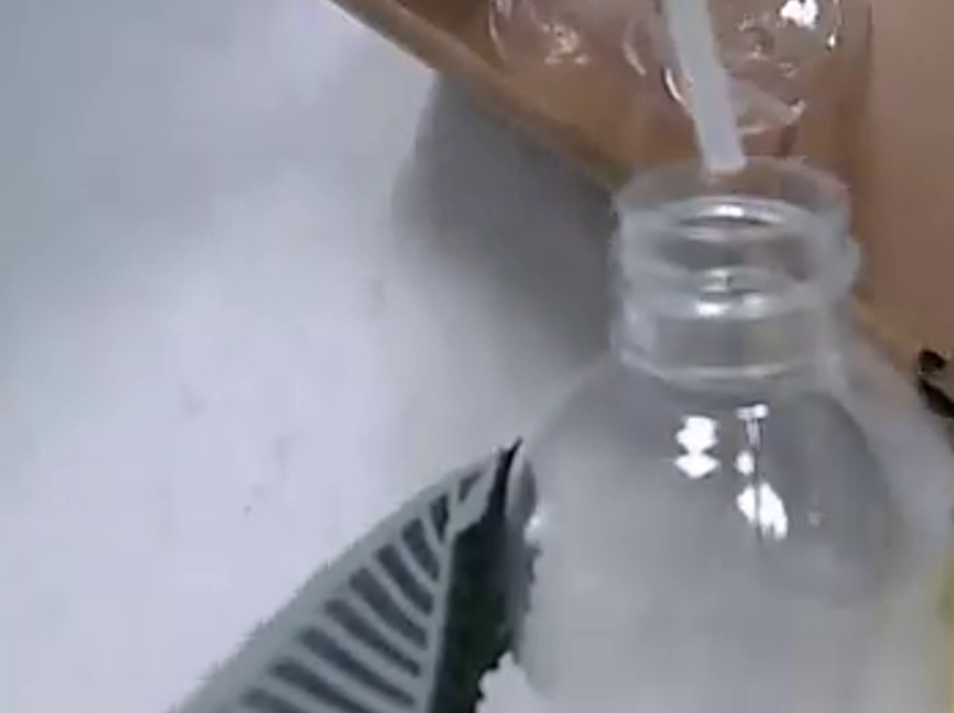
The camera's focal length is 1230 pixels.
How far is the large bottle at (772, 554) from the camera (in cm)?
11.6
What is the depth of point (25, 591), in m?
0.29
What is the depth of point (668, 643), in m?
0.12
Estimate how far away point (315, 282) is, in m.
0.27
